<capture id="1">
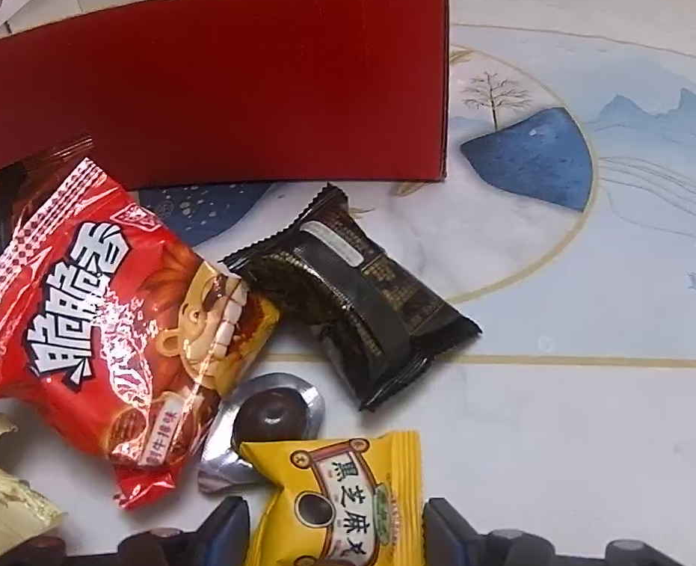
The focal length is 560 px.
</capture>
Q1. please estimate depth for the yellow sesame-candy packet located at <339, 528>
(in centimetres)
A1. 13.1 centimetres.

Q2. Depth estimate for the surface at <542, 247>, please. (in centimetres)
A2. 23.4 centimetres.

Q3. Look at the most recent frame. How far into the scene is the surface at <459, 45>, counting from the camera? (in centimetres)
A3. 36.0 centimetres.

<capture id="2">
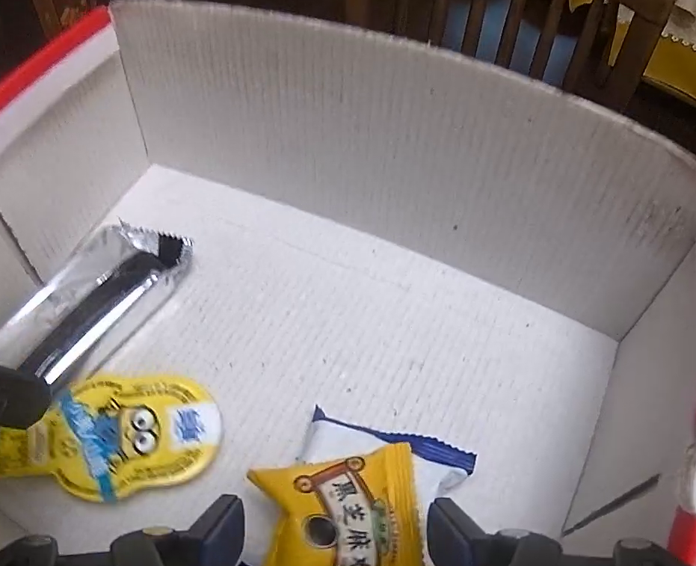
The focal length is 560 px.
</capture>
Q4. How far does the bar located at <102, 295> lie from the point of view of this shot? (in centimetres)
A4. 23.2 centimetres.

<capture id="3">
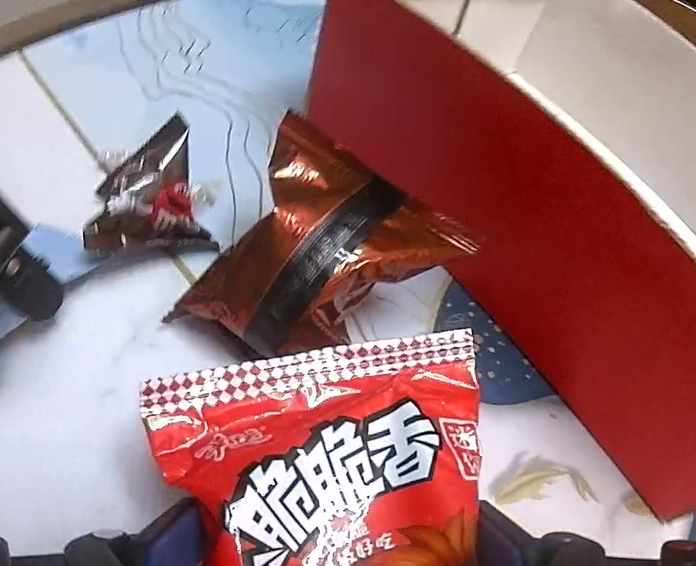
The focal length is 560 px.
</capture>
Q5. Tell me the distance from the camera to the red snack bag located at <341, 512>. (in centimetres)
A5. 12.4 centimetres.

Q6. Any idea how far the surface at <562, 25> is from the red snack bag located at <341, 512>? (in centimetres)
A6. 37.4 centimetres.

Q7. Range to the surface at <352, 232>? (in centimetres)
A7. 19.2 centimetres.

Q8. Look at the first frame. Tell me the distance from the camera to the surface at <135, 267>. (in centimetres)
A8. 18.4 centimetres.

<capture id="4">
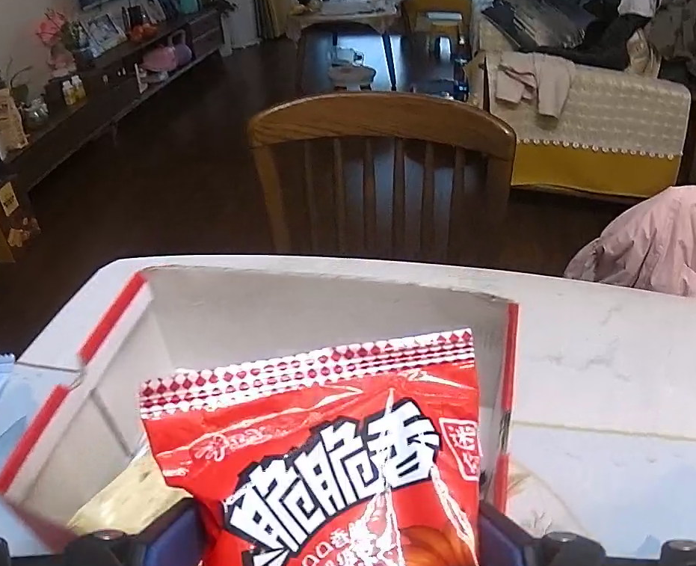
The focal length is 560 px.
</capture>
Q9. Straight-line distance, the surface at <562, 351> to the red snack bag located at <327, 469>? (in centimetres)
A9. 38.3 centimetres.

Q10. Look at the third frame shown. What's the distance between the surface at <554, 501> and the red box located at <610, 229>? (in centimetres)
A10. 11.5 centimetres.

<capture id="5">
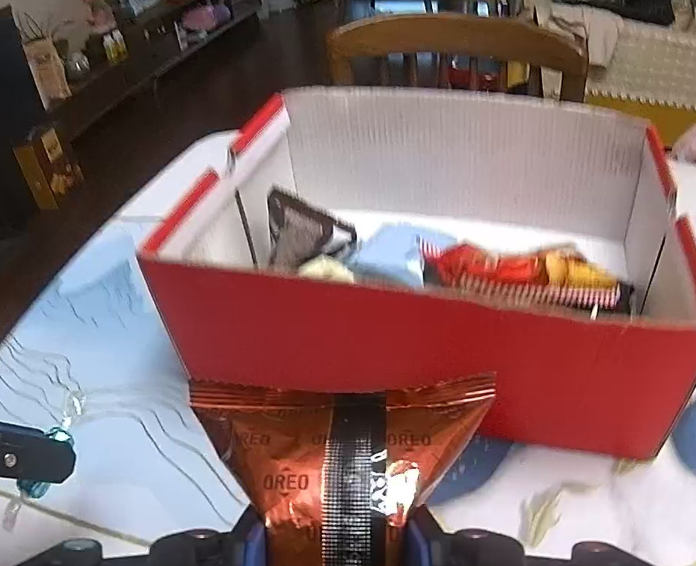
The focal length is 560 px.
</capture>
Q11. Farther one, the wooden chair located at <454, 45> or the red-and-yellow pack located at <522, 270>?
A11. The wooden chair.

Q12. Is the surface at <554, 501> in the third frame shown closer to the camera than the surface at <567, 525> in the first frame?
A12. Nope.

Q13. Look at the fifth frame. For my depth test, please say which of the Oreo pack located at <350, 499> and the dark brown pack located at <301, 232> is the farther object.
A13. The dark brown pack.

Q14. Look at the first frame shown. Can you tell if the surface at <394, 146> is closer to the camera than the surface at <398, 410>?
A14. Nope.

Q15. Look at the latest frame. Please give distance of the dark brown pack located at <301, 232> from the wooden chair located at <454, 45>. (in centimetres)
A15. 69.8 centimetres.

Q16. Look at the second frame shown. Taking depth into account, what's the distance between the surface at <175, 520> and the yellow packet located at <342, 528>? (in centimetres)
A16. 7.6 centimetres.

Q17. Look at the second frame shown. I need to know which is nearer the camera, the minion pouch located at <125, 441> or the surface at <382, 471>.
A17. The surface at <382, 471>.

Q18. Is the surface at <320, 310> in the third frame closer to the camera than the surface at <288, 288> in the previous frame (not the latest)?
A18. Yep.

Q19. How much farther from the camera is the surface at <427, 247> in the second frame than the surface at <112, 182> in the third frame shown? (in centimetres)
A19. 4.1 centimetres.

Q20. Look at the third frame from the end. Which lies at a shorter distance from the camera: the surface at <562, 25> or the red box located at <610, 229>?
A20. The red box located at <610, 229>.

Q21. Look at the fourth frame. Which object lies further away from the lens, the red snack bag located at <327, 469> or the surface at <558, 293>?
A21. The surface at <558, 293>.

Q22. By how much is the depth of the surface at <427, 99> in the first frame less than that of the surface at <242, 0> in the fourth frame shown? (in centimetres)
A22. 403.4 centimetres.

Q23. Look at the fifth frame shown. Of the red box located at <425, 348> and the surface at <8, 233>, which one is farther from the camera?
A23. The surface at <8, 233>.

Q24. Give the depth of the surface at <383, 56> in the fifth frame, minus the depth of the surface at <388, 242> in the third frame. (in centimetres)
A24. 76.0 centimetres.

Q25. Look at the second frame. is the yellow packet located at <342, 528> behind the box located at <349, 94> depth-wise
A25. Nope.

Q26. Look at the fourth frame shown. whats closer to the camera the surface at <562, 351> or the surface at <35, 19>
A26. The surface at <562, 351>.

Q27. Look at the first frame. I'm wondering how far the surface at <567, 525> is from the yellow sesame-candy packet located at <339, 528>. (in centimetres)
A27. 8.0 centimetres.

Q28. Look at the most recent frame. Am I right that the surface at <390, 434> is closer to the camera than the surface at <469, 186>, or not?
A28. Yep.

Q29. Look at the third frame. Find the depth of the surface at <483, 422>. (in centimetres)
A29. 22.5 centimetres.

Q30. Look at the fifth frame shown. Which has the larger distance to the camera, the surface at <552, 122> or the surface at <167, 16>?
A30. The surface at <167, 16>.

